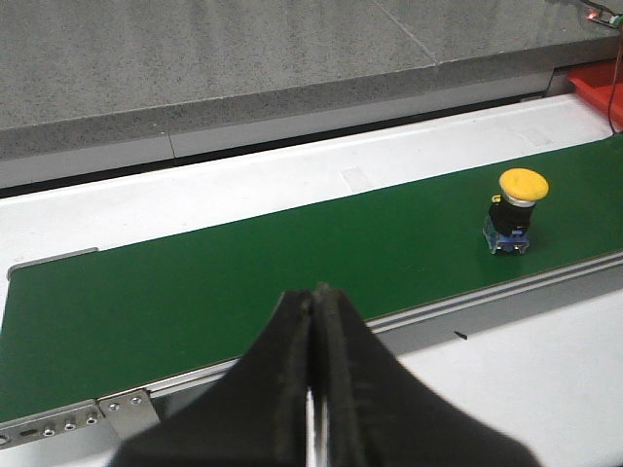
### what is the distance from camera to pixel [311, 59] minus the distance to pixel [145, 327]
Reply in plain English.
The depth gap between pixel [145, 327] and the farther pixel [311, 59] is 272 mm.

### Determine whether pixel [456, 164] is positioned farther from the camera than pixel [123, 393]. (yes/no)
Yes

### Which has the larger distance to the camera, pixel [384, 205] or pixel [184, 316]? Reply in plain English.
Between pixel [384, 205] and pixel [184, 316], the greater distance from the camera belongs to pixel [384, 205].

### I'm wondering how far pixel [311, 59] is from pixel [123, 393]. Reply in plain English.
The segment joining pixel [123, 393] and pixel [311, 59] has a length of 482 mm.

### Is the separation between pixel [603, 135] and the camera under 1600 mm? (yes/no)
Yes

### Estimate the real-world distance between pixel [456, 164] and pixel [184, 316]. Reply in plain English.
In the real scene, pixel [456, 164] and pixel [184, 316] are separated by 415 mm, point to point.

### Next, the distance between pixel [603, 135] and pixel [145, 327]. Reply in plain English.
The direct distance between pixel [603, 135] and pixel [145, 327] works out to 656 mm.

